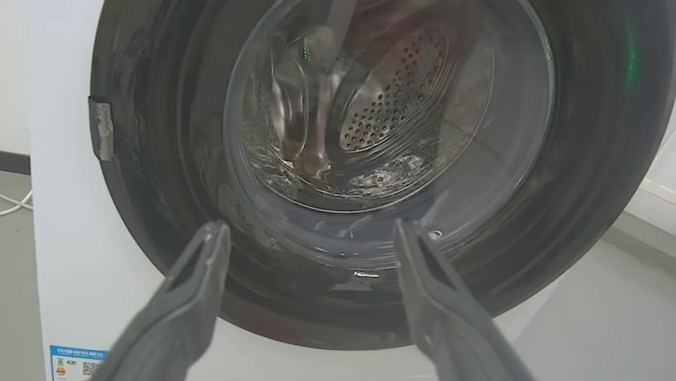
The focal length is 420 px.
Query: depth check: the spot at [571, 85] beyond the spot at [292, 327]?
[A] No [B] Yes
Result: A
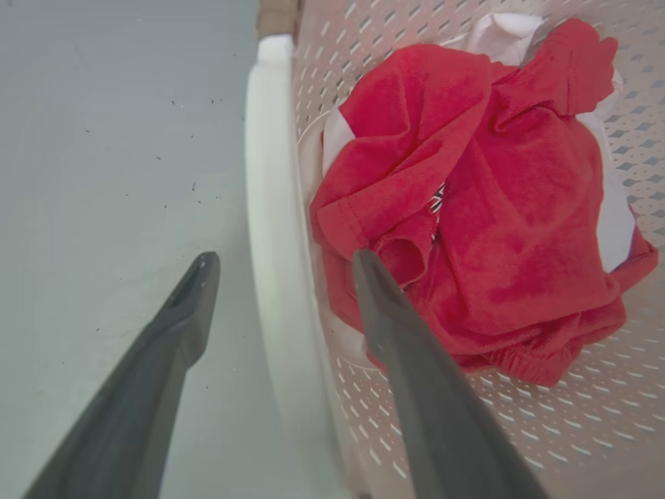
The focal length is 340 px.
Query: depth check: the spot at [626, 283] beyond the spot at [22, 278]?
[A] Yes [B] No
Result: A
